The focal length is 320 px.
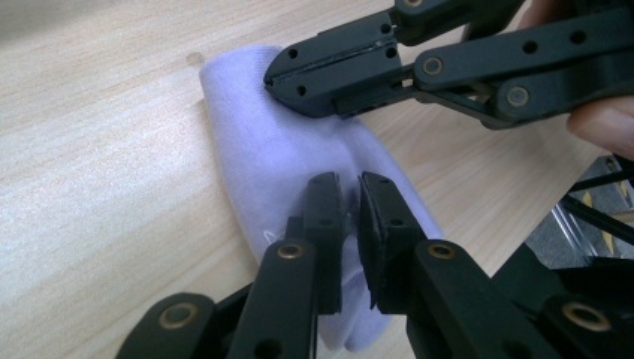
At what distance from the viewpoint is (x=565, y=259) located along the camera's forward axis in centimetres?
109.0

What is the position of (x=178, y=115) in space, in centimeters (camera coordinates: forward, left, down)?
(11.5, 4.9, -2.2)

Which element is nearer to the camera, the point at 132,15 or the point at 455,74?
the point at 455,74

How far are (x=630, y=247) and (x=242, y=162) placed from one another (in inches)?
66.86

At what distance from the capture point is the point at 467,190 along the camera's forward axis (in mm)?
161

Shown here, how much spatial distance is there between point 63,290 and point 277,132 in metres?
0.079

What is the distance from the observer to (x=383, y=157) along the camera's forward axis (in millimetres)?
104

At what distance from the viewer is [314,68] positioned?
0.093m

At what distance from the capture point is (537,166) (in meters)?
0.183

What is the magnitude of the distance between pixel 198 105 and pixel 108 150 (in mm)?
33

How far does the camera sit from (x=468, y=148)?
0.165 meters

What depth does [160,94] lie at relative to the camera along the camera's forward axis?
0.373ft

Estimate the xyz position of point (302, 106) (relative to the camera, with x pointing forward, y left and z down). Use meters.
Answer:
(0.098, 0.004, -0.022)

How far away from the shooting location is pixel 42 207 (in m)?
0.096

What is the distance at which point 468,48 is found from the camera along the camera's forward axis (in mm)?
82

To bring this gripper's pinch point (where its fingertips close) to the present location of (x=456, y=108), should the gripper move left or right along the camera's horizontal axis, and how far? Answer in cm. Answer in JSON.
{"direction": "right", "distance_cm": 3.0}

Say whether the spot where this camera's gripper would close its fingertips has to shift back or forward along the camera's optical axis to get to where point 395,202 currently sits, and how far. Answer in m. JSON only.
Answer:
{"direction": "back", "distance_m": 0.034}

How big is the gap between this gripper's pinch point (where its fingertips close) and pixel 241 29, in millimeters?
79

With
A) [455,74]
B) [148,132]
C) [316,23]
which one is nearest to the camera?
[455,74]

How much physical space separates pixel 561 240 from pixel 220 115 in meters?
1.338

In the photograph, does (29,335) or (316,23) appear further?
(316,23)

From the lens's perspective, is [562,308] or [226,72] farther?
[226,72]

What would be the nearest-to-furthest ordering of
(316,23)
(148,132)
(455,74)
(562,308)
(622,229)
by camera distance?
(562,308) < (455,74) < (148,132) < (316,23) < (622,229)

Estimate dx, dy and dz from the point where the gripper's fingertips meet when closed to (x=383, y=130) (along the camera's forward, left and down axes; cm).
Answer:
(3.5, -2.0, -2.8)

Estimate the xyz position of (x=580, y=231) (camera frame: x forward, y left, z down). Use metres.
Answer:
(1.140, -0.943, 0.186)

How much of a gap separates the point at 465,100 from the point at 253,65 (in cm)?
6.2

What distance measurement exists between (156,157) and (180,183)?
0.038 feet
